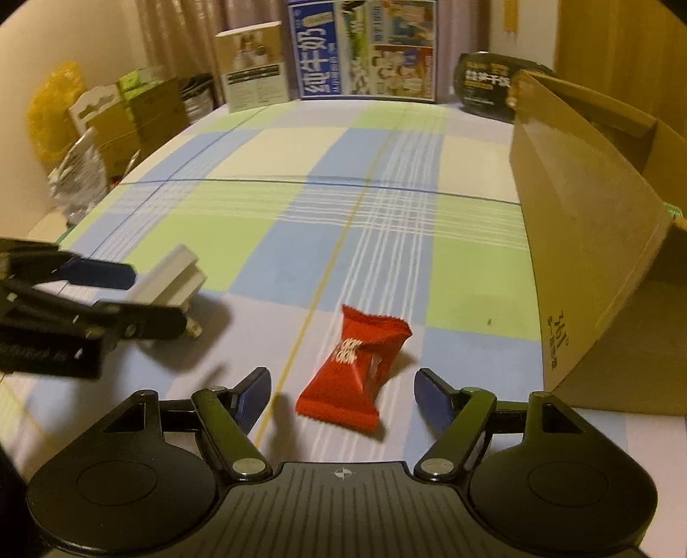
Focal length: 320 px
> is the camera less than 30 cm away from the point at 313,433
Yes.
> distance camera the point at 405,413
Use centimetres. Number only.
16.1
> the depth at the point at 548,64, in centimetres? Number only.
47.1
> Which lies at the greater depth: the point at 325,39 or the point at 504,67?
point at 325,39
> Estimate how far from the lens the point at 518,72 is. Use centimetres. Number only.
39.4
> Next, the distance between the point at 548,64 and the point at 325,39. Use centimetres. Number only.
50.6
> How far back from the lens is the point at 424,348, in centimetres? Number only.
18.8
